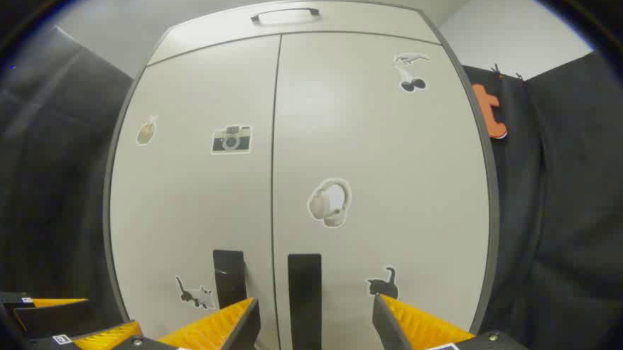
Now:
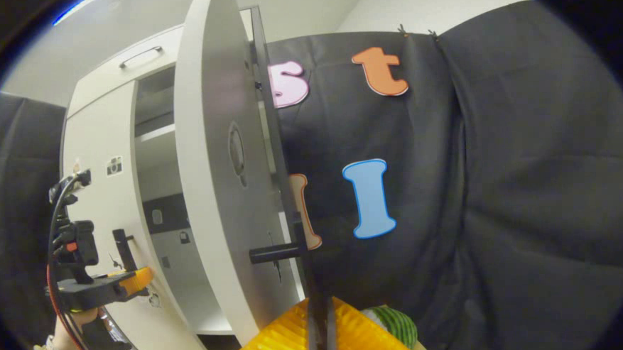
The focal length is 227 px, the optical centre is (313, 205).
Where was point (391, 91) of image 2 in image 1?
[494, 133]
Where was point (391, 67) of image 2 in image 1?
[493, 108]
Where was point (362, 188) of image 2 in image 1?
hidden
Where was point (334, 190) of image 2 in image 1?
hidden
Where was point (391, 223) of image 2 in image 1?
hidden
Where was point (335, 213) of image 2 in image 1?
hidden
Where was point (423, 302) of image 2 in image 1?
hidden
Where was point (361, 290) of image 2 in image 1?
hidden
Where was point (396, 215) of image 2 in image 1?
hidden
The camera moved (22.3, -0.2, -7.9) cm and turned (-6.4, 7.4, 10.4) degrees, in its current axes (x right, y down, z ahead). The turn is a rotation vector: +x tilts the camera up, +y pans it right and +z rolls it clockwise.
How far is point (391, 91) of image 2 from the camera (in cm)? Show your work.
Same point in image 1: (494, 133)
Lens distortion: too large to triangulate
Estimated depth ≈ 71.0 cm
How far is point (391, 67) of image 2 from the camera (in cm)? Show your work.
Same point in image 1: (493, 108)
Lens distortion: too large to triangulate
Estimated depth ≈ 70.0 cm
